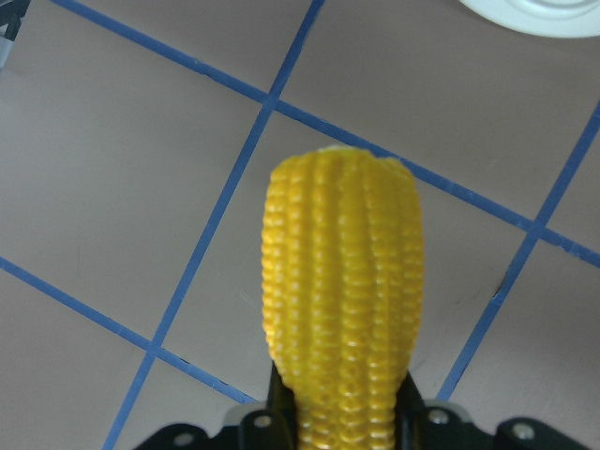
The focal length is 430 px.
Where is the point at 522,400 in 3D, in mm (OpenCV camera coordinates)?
(176, 142, 348)

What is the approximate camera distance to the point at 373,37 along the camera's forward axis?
0.35m

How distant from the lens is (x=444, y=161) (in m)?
0.35

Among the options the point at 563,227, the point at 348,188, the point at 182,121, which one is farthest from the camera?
the point at 182,121

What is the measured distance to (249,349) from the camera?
37.2 cm

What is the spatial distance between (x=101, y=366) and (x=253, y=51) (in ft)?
1.01

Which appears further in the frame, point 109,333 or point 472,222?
point 109,333

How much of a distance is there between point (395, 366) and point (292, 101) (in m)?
0.27

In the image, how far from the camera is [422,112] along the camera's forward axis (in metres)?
0.35

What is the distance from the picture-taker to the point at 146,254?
14.95 inches

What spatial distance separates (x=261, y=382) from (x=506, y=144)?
0.28 meters

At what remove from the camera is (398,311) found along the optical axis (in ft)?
0.43

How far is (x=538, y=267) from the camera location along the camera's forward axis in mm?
342

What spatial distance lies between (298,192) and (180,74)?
0.929ft

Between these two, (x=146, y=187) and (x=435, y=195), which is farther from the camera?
(x=146, y=187)

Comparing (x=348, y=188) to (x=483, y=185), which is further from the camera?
(x=483, y=185)

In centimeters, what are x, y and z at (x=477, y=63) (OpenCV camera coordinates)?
(13.7, -12.7, 34.1)

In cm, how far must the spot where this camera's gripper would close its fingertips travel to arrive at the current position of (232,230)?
22.8

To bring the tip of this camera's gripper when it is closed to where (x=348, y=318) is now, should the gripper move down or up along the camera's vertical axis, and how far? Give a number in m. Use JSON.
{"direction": "up", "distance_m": 0.031}

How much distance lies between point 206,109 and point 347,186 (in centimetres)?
26.9

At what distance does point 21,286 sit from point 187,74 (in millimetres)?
246

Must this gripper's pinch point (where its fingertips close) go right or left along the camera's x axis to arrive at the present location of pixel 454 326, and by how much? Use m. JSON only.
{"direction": "right", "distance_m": 0.110}

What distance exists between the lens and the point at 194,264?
1.230 ft

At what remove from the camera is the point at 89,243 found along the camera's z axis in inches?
15.19

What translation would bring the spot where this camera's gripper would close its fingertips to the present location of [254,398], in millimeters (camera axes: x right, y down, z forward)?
(-55, 92, 213)

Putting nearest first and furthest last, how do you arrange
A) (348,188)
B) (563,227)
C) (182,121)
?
(348,188) → (563,227) → (182,121)

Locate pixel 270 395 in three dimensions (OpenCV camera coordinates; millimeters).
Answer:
(-10, 51, 130)
